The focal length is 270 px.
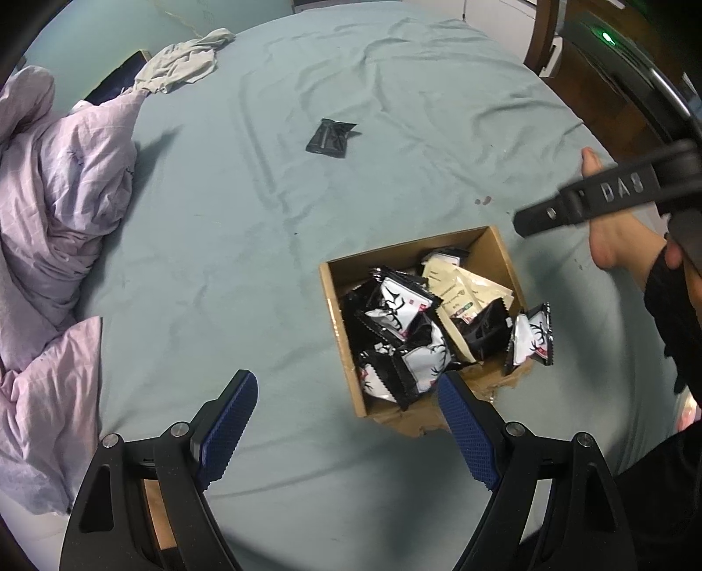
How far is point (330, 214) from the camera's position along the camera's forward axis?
31.4cm

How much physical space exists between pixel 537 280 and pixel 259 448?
1.289 ft

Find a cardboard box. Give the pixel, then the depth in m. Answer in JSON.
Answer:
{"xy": [496, 244], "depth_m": 0.230}

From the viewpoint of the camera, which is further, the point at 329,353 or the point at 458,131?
the point at 458,131

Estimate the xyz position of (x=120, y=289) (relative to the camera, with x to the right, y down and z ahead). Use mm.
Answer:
(-356, -15, 313)

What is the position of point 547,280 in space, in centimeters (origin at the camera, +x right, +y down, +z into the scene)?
(26.1, -2.4, 28.6)

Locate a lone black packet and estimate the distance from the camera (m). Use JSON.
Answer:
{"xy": [330, 139], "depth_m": 0.322}

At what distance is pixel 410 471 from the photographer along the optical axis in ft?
0.818

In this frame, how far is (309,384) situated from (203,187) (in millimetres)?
314

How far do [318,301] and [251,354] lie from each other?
0.096 m

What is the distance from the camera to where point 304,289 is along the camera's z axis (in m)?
0.296

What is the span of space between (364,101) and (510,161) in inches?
9.89

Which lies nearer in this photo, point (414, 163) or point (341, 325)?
point (341, 325)

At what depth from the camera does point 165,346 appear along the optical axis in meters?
0.290

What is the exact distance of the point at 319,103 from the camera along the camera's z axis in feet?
1.184

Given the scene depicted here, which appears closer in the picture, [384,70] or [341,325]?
[341,325]

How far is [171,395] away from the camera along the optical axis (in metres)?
0.276

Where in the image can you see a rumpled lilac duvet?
[57, 211]

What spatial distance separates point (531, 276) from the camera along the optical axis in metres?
0.288

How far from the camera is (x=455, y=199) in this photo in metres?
0.313
